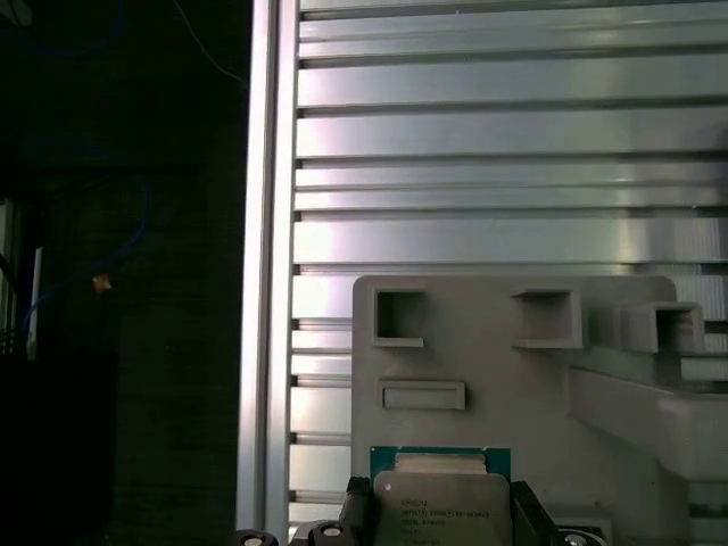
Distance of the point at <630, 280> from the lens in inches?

~11.9 in

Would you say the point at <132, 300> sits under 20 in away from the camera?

Nope

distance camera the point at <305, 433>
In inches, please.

~12.4 in

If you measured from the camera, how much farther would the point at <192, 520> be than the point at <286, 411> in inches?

~32.2 in

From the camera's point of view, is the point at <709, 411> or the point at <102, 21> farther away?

The point at <102, 21>

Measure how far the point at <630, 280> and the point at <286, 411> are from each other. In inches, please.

~9.9 in

